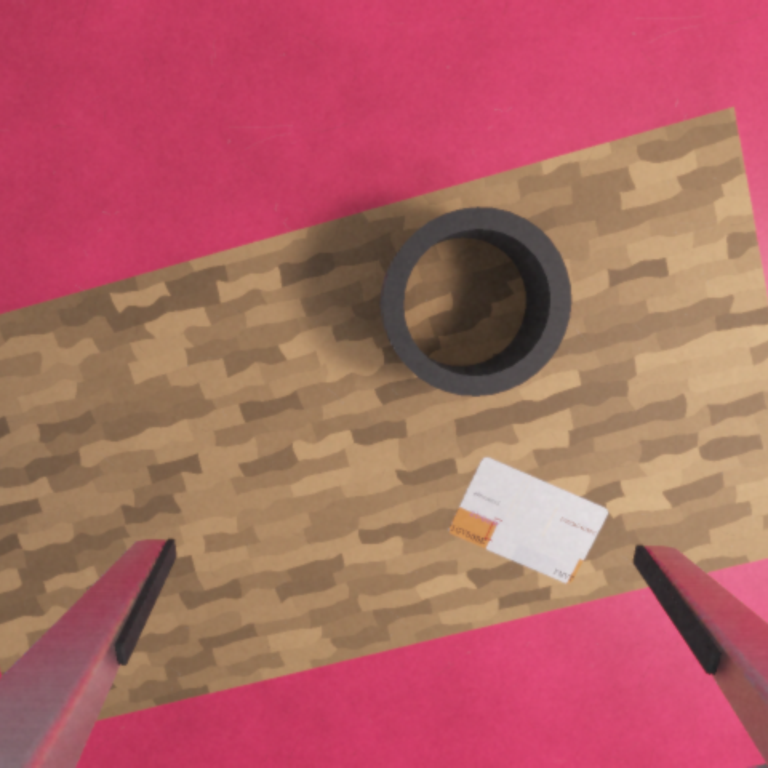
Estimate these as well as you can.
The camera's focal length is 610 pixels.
measured fingertip distance to the card: 10.6 in
fingertip distance (the roll of tape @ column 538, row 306): 9.3 in
pixel column 480, row 228 horizontal side vs hand: right
